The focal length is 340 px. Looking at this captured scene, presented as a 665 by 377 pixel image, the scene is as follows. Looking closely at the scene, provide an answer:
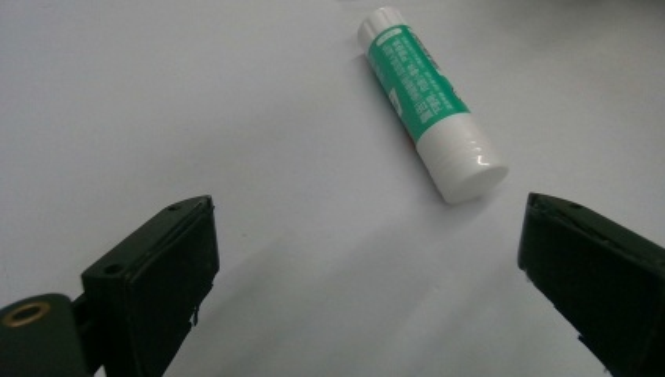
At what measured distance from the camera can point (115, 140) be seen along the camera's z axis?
5.71 inches

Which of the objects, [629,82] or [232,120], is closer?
[232,120]

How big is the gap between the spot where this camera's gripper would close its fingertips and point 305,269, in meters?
0.030

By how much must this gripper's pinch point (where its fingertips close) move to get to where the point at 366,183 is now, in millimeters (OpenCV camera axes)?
(4, -10, 28)

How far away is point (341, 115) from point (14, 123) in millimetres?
142

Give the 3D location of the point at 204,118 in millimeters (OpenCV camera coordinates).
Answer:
(-58, -32, 153)

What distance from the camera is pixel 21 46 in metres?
0.170

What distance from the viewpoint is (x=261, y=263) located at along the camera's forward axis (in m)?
0.123

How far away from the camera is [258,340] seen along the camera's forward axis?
0.361ft

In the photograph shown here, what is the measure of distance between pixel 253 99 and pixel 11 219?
10.4cm

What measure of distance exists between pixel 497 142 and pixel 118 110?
0.174 meters

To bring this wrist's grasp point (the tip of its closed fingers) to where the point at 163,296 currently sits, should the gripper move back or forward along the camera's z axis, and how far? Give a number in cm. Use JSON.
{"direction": "back", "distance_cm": 4.8}

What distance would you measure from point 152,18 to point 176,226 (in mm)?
167

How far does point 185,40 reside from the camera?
0.179 m

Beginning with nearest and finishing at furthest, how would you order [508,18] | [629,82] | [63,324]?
[63,324], [629,82], [508,18]

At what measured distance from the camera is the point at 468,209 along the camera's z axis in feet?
0.454

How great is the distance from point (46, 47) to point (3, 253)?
0.110 m

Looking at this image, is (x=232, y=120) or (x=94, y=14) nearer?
(x=232, y=120)

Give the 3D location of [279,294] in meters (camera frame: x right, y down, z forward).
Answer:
(-0.018, 0.036, 0.118)

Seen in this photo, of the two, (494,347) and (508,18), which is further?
(508,18)

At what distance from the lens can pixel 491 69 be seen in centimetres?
18.2

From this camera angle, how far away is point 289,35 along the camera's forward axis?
0.186 m

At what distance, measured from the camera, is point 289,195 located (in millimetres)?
137

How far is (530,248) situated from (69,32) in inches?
9.09

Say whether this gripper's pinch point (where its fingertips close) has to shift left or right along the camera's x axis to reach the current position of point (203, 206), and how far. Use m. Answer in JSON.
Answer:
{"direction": "left", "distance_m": 0.041}

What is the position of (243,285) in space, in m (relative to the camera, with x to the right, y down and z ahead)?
(-0.031, 0.034, 0.118)

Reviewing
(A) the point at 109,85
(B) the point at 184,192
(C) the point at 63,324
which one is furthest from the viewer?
(A) the point at 109,85
